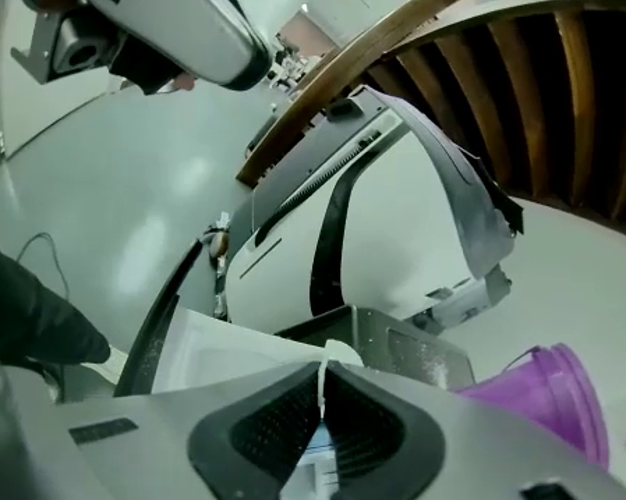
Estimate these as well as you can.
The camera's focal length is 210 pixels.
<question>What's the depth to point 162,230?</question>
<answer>34.6 in.</answer>
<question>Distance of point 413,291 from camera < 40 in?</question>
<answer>Yes.</answer>
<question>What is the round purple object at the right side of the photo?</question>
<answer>A bucket</answer>
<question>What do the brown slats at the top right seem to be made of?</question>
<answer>They seem to be made of wood.</answer>
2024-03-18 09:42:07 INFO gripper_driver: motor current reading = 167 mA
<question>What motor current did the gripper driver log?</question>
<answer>The gripper driver logged a motor current of 167 mA.</answer>
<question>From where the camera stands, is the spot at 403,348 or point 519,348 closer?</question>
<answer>The spot at 403,348.</answer>
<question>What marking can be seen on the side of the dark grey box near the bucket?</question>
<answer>It has a scattering of pale specks on its side.</answer>
